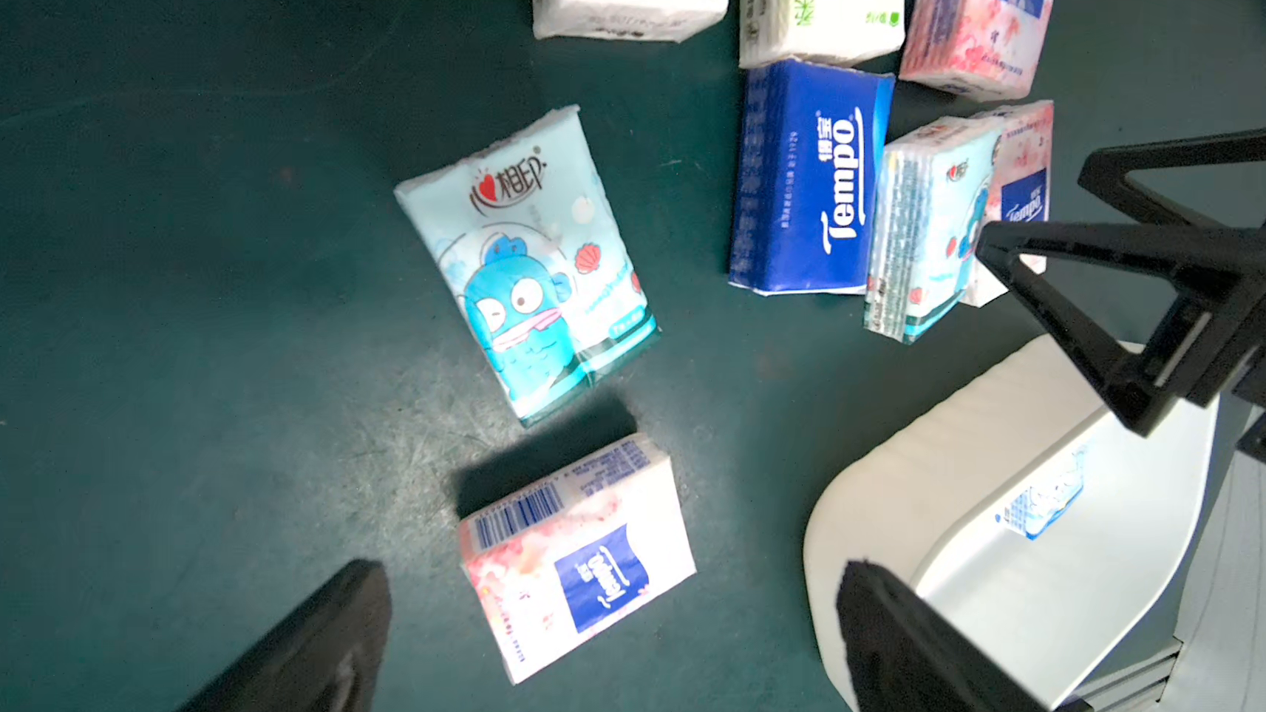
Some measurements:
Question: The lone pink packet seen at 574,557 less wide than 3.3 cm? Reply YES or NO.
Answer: NO.

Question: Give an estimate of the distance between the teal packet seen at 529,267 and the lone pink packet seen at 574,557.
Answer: 9.0 cm.

